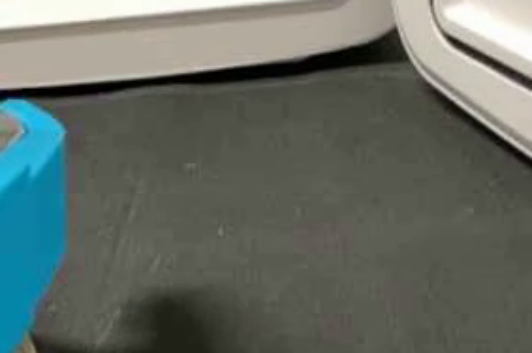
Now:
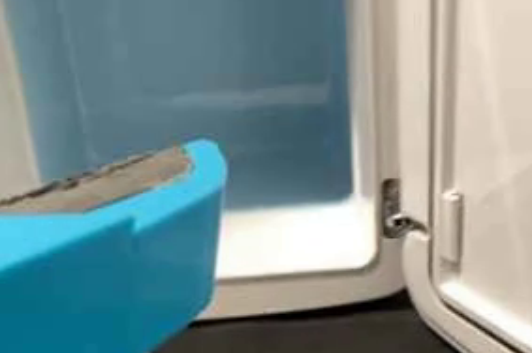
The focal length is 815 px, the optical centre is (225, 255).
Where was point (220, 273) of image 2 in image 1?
[124, 13]
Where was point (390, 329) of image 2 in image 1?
[370, 90]
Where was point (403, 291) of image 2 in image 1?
[392, 32]
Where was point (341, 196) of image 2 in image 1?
out of view
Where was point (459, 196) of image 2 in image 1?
out of view
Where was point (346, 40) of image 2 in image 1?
out of view
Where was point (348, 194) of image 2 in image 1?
out of view
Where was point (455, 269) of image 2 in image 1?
out of view
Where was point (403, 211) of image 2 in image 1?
out of view
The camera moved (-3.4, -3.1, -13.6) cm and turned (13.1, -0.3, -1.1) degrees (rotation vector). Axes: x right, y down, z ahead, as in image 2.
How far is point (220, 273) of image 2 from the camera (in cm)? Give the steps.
Match in image 1: (124, 13)
Lens distortion: small
With the camera's turn undone = (124, 13) rotated by (-13.1, 0.3, 1.1) degrees = (135, 204)
Shift in x = 135 - 220 = -85 px
Pixels from centre = 135 - 225 = -90 px
Depth = (focal length * move right - pixels from centre * move ahead) / shift = (815 * (-3.4) - (-90) * (-13.6)) / (-85) = (-2771 - 1224) / (-85) = -3995 / (-85) = 47.0 cm
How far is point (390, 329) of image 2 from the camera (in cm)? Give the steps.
Match in image 1: (370, 90)
Lens distortion: small
With the camera's turn undone = (370, 90) rotated by (-13.1, 0.3, 1.1) degrees = (373, 281)
Shift in y = 281 - 329 = -48 px
Pixels from centre = 281 - 255 = 26 px
Depth = (focal length * move down - pixels from centre * move ahead) / shift = (815 * (-3.1) - 26 * (-13.6)) / (-48) = (-2526.5 - (-353.6)) / (-48) = -2172.9 / (-48) = 45.3 cm
